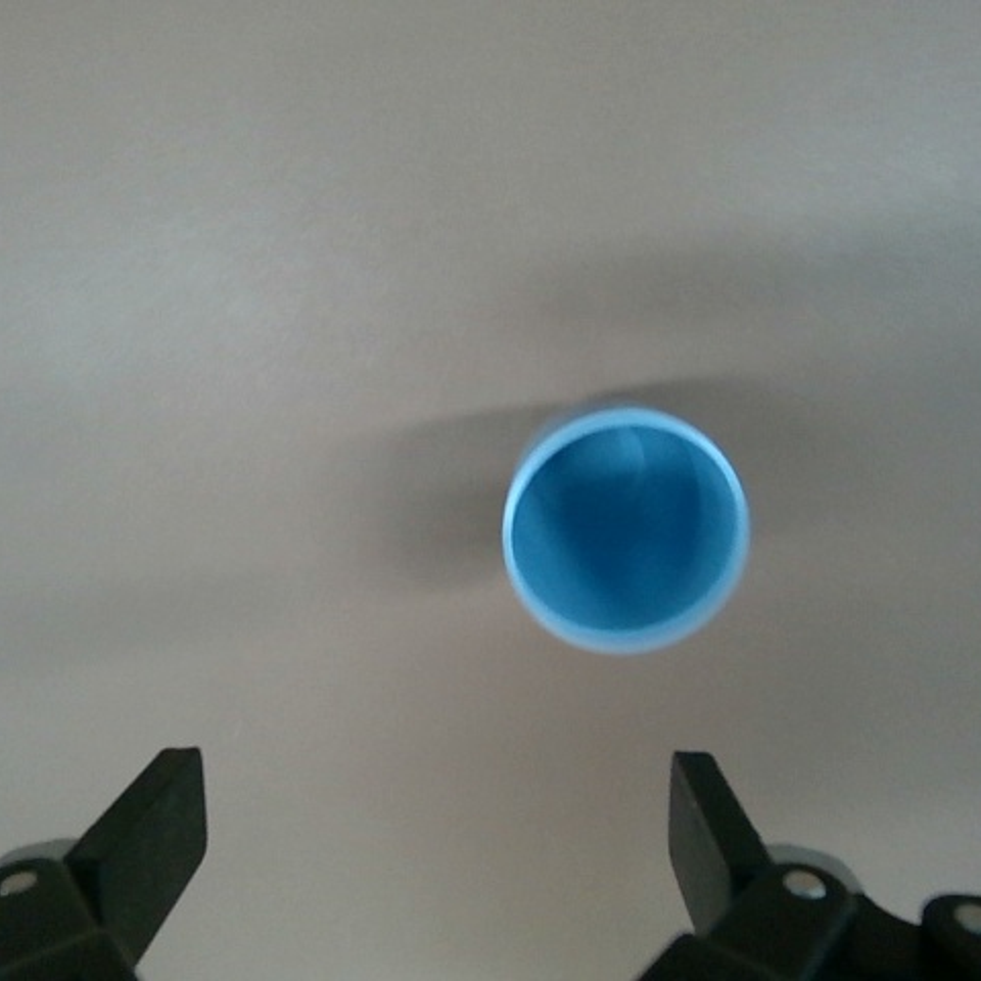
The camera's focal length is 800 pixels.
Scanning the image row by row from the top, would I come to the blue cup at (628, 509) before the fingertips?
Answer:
Yes.
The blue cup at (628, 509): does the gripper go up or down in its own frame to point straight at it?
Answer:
Up.
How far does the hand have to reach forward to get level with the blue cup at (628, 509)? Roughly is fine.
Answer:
0.19 m.
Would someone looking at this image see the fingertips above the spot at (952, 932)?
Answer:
Yes.
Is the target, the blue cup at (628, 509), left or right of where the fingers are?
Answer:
Right.
